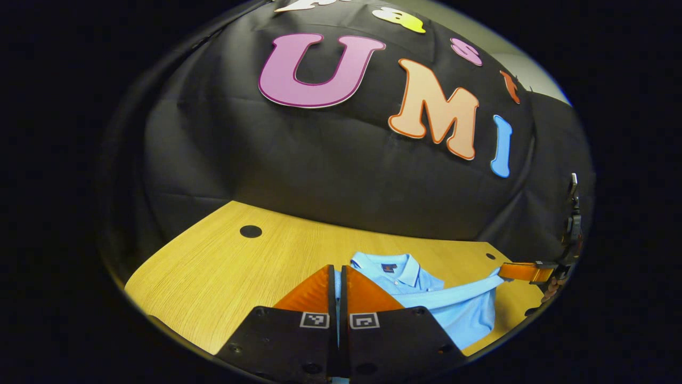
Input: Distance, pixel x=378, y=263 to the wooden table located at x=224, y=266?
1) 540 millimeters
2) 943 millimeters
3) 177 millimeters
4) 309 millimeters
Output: 4
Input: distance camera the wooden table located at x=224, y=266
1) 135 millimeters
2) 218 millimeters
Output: 2
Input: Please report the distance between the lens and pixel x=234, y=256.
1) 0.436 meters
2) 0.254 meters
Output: 2
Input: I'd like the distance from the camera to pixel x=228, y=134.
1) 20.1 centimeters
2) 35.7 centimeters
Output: 2
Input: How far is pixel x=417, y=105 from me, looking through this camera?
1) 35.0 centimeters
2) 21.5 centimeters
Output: 1
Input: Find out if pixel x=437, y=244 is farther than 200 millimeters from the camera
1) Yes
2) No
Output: 1
